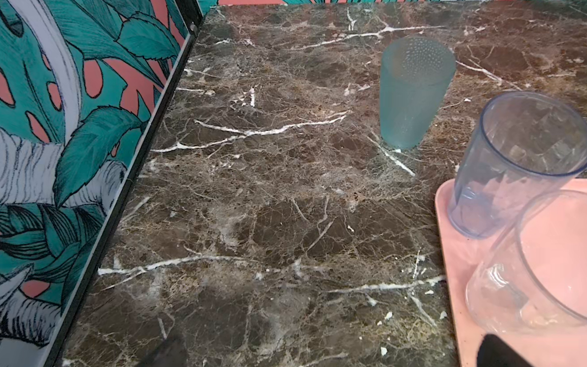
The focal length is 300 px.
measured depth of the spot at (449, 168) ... 0.370 metres
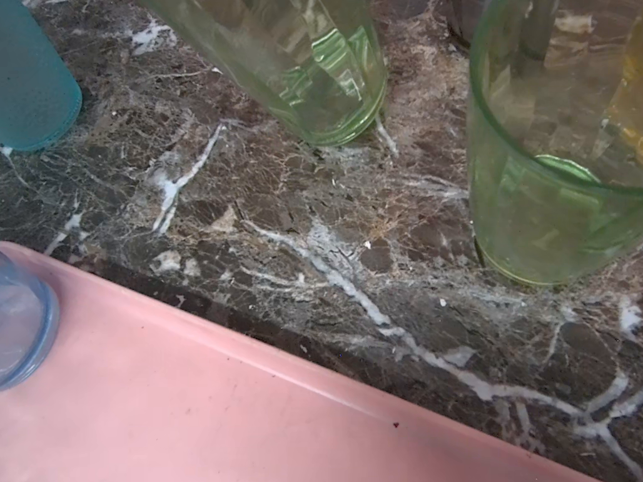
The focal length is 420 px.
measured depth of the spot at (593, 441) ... 0.153 metres
